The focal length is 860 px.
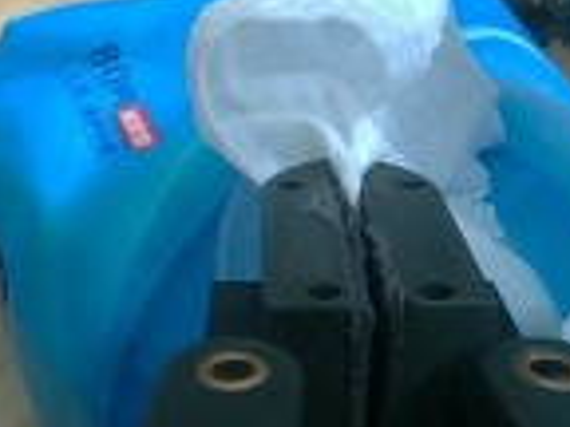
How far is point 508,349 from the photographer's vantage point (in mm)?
75

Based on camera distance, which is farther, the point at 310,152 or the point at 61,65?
the point at 61,65

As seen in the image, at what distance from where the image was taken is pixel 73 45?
160 millimetres

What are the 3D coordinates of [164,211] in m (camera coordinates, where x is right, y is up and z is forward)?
(-0.020, 0.000, 0.141)

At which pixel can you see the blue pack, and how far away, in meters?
[77, 187], 0.146 meters

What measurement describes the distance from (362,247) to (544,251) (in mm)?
71

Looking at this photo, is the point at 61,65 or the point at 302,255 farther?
the point at 61,65

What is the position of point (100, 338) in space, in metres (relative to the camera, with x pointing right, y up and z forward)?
(-0.029, -0.019, 0.134)

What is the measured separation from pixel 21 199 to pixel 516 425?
0.106 m

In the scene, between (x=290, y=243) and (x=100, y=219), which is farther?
(x=100, y=219)

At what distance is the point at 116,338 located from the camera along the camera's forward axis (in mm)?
133

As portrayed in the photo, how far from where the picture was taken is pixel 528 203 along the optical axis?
0.512ft

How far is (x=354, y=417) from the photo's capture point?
0.266ft

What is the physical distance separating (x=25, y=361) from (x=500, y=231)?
88 mm

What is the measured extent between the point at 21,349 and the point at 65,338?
0.70 inches

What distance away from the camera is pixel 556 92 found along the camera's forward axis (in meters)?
0.161

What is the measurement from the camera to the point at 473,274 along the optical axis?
0.271 feet

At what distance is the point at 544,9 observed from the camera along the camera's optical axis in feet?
0.778

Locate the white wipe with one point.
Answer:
[334,61]
